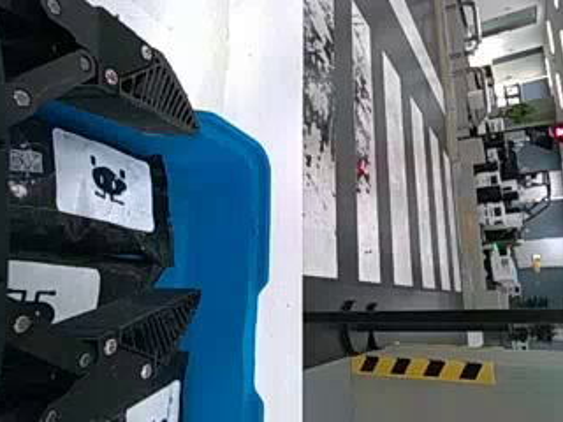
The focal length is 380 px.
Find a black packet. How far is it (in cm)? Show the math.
Position in the image: (81, 210)
Edges: (85, 256), (97, 142)
Size in pixels = √((97 - 85)² + (256 - 142)²) = 115 px
Actual size ≈ 7.2 cm
Distance from the camera = focal length · actual size / size in pixels = 380 · 7.2 / 115 = 23.8 cm
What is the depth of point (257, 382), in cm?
39.9
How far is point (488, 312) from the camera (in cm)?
130.4
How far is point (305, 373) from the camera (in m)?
1.83
